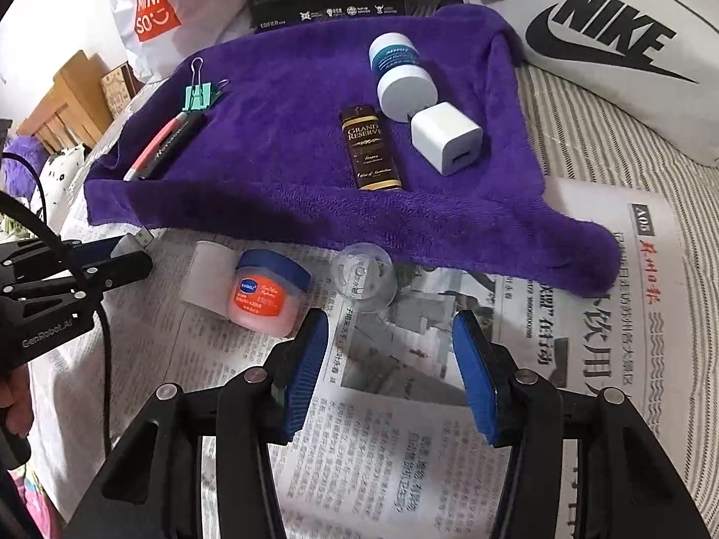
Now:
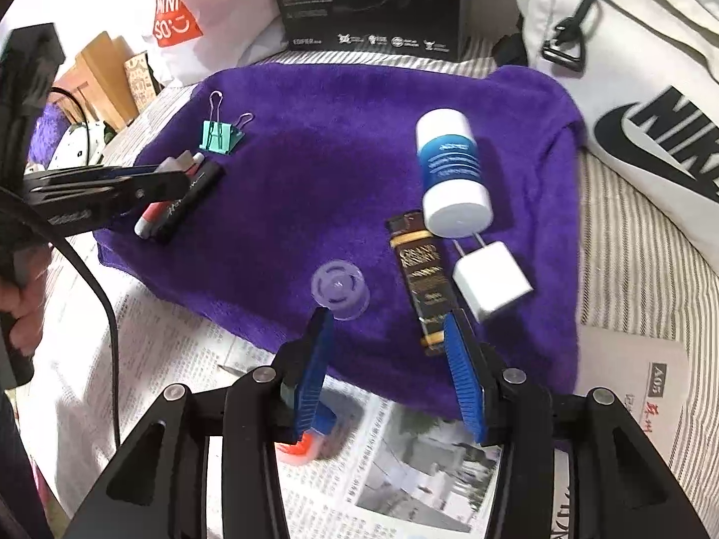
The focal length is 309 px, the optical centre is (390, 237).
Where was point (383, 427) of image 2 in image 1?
[361, 286]
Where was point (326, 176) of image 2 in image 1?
[296, 102]
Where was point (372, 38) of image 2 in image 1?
[329, 11]
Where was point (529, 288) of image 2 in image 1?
[478, 129]
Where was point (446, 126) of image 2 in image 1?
[391, 41]
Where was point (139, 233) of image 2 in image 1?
[128, 180]
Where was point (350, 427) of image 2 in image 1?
[328, 292]
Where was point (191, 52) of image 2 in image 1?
[170, 42]
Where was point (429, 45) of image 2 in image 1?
[379, 9]
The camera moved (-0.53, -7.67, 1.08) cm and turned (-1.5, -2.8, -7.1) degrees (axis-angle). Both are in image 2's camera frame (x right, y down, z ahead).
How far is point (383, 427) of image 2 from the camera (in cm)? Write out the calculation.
Same point in image 1: (361, 286)
Lens distortion: too large to triangulate
Depth by eye ≈ 13.2 cm
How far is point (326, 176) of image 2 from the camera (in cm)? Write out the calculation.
Same point in image 1: (296, 102)
Lens distortion: too large to triangulate
Depth by eye ≈ 20.7 cm
